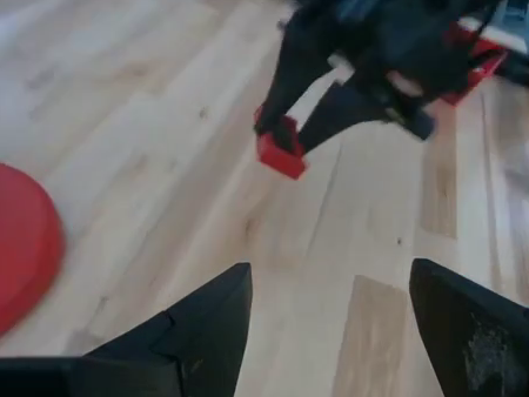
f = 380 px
[request] What distance along the pointing axis separates the jaws from the red clip located at (283, 161)? Measure in inches.
[reply] About 7 inches.
[request] Should you shift left or right to be lined up with the red clip located at (283, 161)?
[reply] Looks like left.
